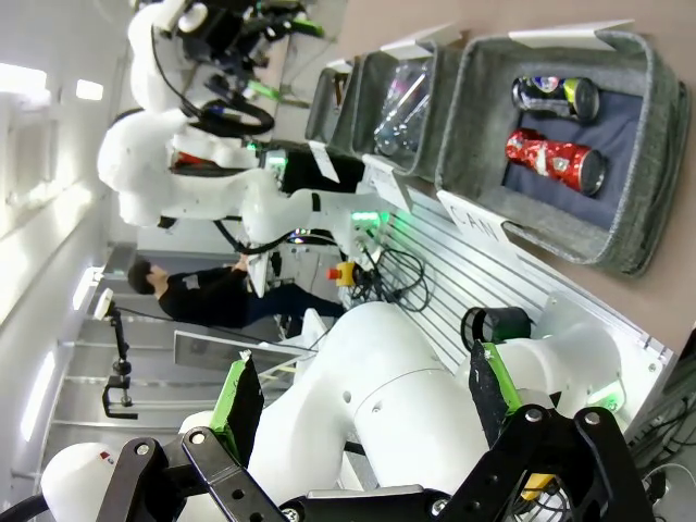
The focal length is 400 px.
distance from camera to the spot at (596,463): 7.4 cm
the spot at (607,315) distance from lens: 40.2 cm
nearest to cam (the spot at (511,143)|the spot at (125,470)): The spot at (125,470)
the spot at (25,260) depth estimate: 245.7 cm
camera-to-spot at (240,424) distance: 12.1 cm
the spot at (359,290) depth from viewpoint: 110.8 cm
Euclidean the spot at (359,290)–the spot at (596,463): 103.4 cm
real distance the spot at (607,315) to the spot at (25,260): 351.6 cm
